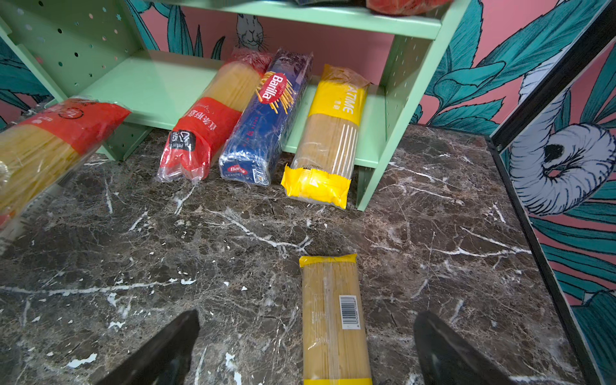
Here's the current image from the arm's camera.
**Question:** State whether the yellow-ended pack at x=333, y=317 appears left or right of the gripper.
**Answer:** right

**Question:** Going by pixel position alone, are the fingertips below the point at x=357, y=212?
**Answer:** yes

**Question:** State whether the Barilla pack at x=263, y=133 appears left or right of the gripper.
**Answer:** left

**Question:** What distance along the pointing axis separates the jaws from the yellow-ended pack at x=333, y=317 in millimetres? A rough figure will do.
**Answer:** 124

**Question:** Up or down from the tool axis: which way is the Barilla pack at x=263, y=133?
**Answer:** up

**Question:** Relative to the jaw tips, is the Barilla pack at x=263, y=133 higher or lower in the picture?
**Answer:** higher

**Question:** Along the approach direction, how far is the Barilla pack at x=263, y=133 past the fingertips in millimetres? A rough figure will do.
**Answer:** 199

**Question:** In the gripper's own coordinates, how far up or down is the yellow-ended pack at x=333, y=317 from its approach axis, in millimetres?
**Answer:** down: 168

